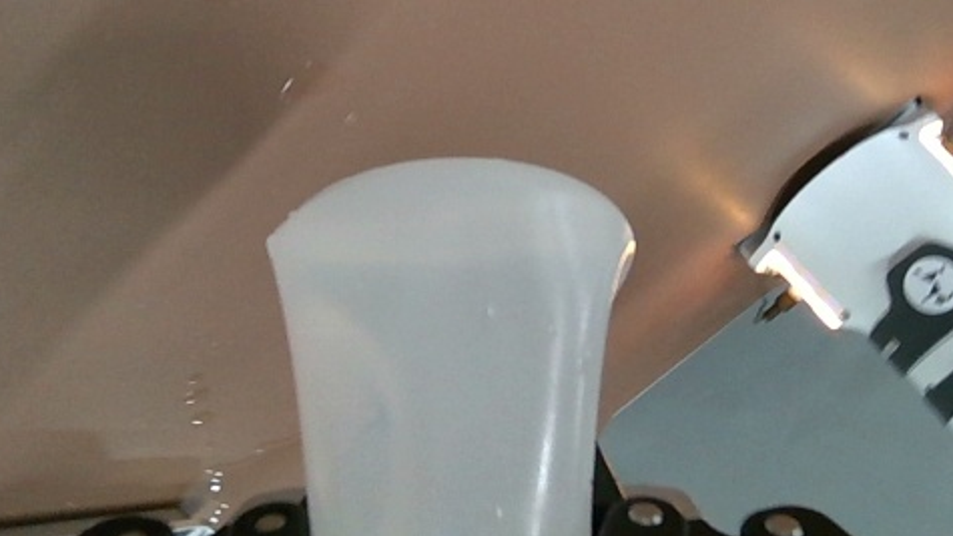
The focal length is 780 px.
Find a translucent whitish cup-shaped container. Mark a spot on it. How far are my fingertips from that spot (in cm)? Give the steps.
Where the fingertips would meet: pixel (477, 444), depth: about 16.4 cm
Translucent whitish cup-shaped container: pixel (450, 284), depth: about 12.5 cm
Forward = object depth - fingertip depth = 12.5 - 16.4 = -3.9 cm
Right of the fingertips: about -0.2 cm
Down from the fingertips: about -4.0 cm
Straight-line distance = sqrt(forward^2 + right^2 + down^2) = sqrt((-3.9)^2 + (-0.2)^2 + (-4.0)^2) = 5.6 cm
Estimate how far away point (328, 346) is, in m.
0.127
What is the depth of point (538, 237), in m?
0.130
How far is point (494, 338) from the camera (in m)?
0.123
